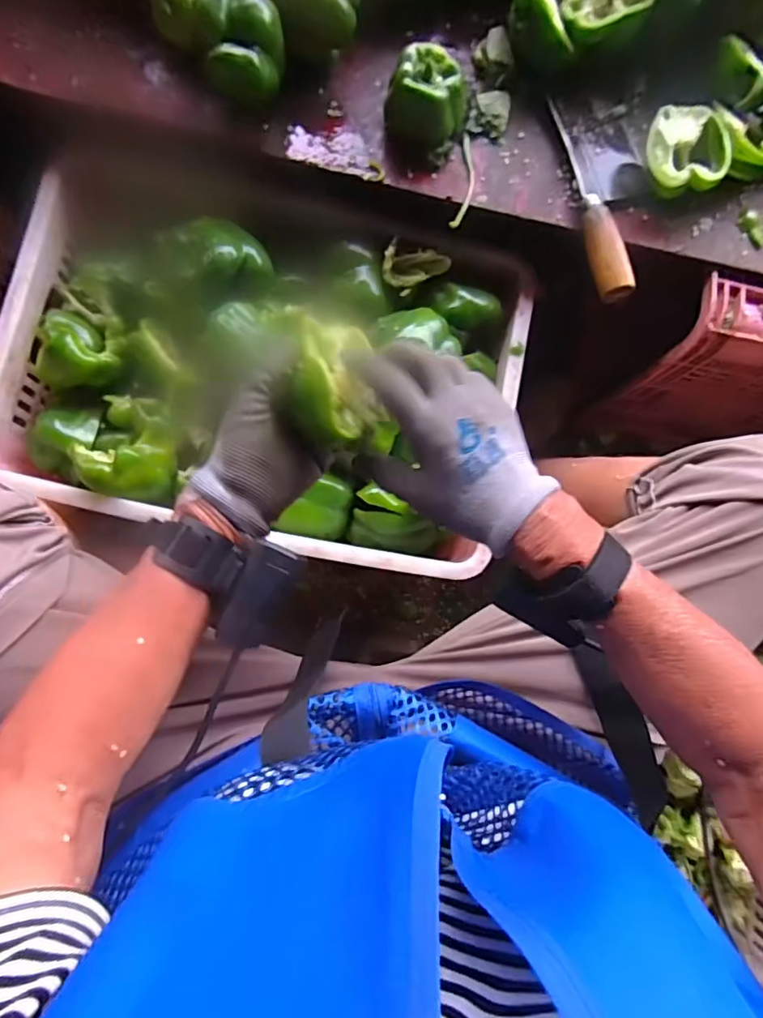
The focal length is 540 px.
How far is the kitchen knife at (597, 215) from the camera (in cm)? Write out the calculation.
Edges: (576, 96), (629, 295)
Physical size across the line of sight ≈ 19.9 cm
Size in the image = √((629 - 576)² + (295 - 96)²) = 206 px
Distance = focal length × physical size / size in the image = 540 × 19.9 / 206 = 52.2 cm
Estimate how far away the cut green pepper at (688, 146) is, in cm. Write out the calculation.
Edges: (671, 105), (671, 198)
Physical size across the line of sight ≈ 8.9 cm
Size in the image = 198 - 105 = 93 px
Distance = focal length × physical size / size in the image = 540 × 8.9 / 93 = 51.7 cm
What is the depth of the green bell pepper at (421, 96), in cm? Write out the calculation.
Edges: (427, 41), (427, 151)
Physical size across the line of sight ≈ 10.3 cm
Size in the image = 151 - 41 = 110 px
Distance = focal length × physical size / size in the image = 540 × 10.3 / 110 = 50.6 cm
